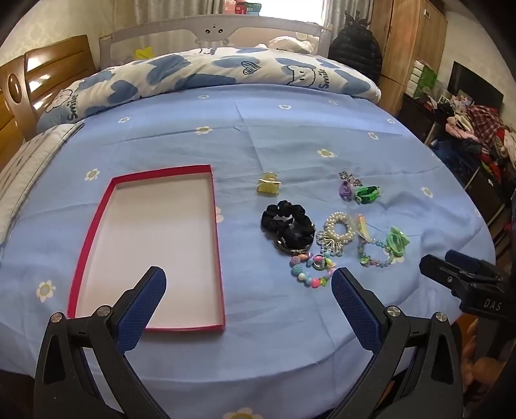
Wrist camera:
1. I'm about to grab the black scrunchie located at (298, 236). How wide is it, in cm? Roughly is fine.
About 6 cm.
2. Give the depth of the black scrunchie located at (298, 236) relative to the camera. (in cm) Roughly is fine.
27 cm or so.
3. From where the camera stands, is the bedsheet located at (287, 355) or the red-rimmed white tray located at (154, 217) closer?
The closer one is the bedsheet.
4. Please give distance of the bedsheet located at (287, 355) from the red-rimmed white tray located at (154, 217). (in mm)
That's roughly 280 mm.
